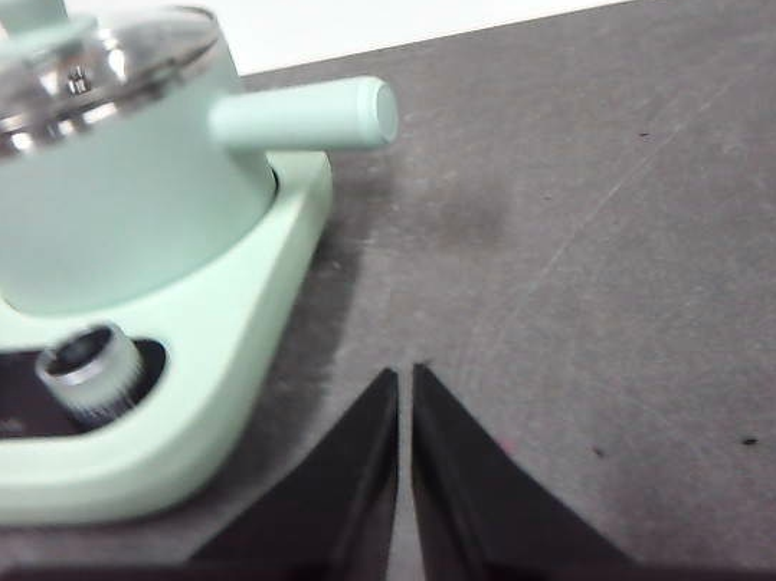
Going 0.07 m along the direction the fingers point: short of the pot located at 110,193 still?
Yep
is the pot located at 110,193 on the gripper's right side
Nope
